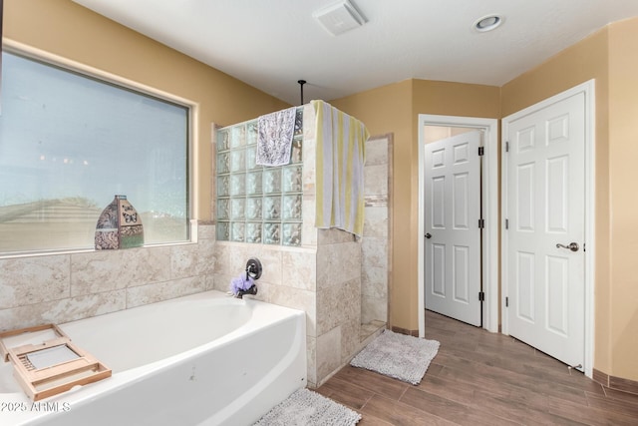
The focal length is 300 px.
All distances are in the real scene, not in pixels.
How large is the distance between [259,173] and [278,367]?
53.3 inches

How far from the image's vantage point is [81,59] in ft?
5.99

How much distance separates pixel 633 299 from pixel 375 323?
5.92ft

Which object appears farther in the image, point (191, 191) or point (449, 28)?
point (191, 191)

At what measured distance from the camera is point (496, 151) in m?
2.84

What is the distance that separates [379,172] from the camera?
9.70 feet

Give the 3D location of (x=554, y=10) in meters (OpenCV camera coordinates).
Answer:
(1.44, -1.23, 1.83)

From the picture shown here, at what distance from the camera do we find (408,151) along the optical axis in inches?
110

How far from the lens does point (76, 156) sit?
73.3 inches

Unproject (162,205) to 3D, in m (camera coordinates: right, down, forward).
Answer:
(-1.20, -0.06, 2.31)

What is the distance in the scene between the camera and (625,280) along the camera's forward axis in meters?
1.89

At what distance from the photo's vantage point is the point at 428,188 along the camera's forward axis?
3.62 metres

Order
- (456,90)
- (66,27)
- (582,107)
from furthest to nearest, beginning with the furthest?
(456,90) → (582,107) → (66,27)

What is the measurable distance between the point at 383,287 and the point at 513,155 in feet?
5.56

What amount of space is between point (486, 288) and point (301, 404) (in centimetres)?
212

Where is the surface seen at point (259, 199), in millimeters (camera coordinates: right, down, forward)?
(-460, -108, 2318)

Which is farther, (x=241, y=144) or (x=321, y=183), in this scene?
(x=241, y=144)

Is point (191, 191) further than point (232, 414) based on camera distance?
Yes

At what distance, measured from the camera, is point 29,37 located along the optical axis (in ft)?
5.38

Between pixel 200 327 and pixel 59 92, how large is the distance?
5.64 feet

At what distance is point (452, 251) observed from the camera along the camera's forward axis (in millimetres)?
3246

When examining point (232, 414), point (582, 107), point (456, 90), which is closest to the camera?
point (232, 414)

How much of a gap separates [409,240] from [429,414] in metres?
1.42
